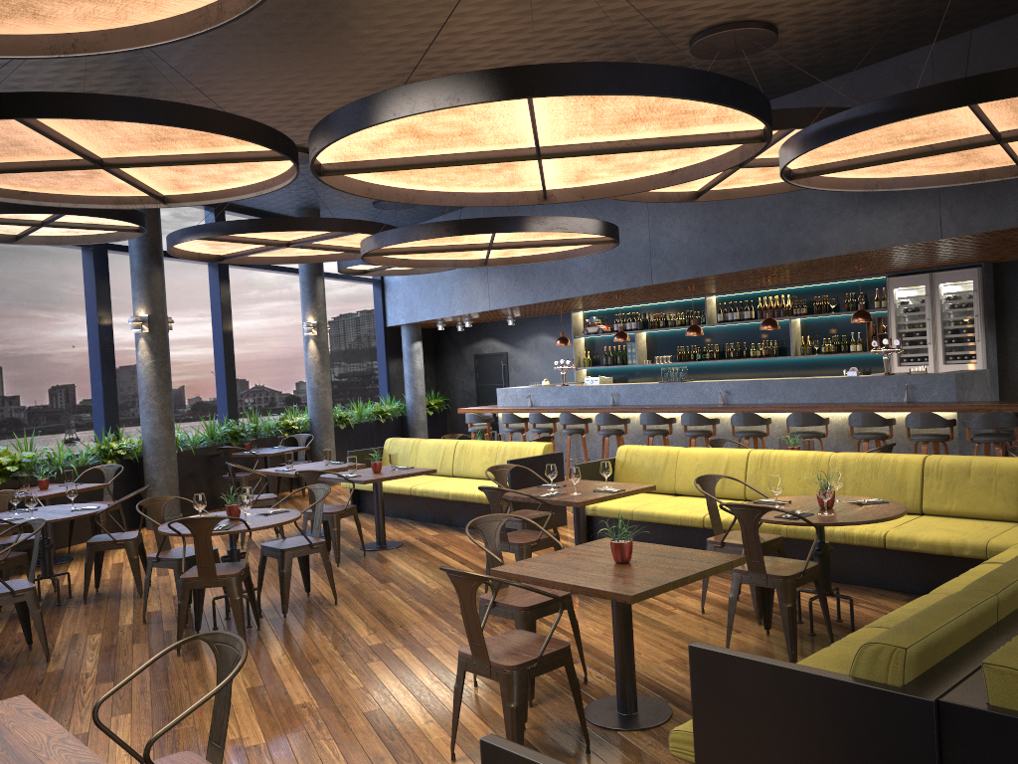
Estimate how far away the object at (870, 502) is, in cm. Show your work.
Opposite edges: (847, 503), (887, 500)
True span ~ 25.2 cm
Span in pixels = sqrt((887 - 847)**2 + (503 - 500)**2) = 40 px
Focal length ~ 880 px
Depth = focal length * true span / span in pixels = 880 * 25.2 / 40 = 554.4 cm
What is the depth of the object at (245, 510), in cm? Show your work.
Opposite edges: (249, 492), (244, 522)
True span ~ 21.6 cm
Span in pixels = sqrt((249 - 244)**2 + (522 - 492)**2) = 30 px
Depth = focal length * true span / span in pixels = 880 * 21.6 / 30 = 633.6 cm
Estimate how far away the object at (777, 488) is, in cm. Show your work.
Opposite edges: (772, 474), (781, 506)
True span ~ 21.0 cm
Span in pixels = sqrt((781 - 772)**2 + (506 - 474)**2) = 33 px
Depth = focal length * true span / span in pixels = 880 * 21.0 / 33 = 560.0 cm
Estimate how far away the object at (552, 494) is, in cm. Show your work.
Opposite edges: (537, 496), (566, 493)
True span ~ 22.4 cm
Span in pixels = sqrt((566 - 537)**2 + (496 - 493)**2) = 29 px
Depth = focal length * true span / span in pixels = 880 * 22.4 / 29 = 679.7 cm
